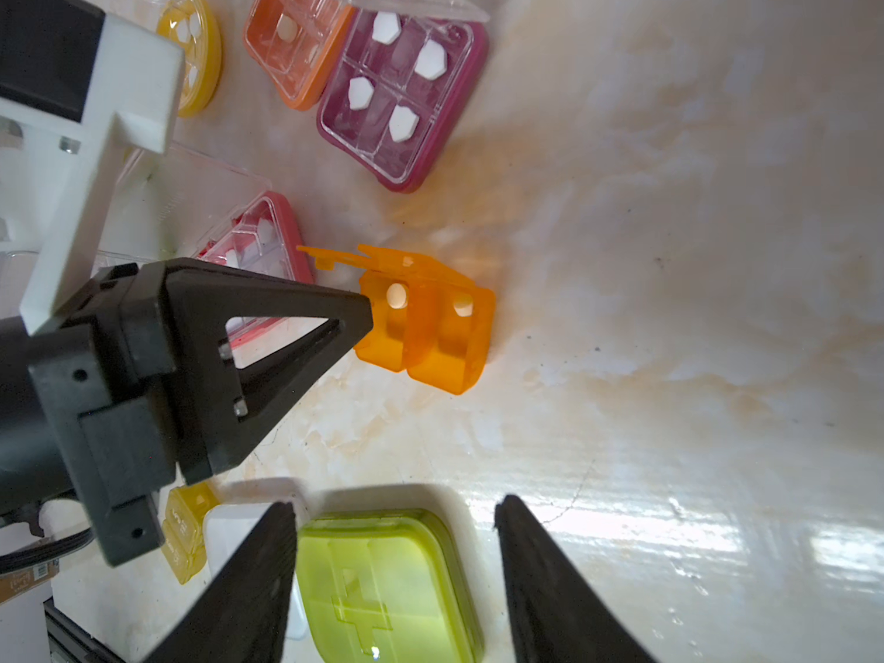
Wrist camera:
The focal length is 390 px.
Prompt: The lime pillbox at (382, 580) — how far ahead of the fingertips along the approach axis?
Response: 1.9 in

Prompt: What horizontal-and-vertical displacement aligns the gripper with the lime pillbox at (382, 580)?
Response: left by 0.3 in, down by 4.1 in

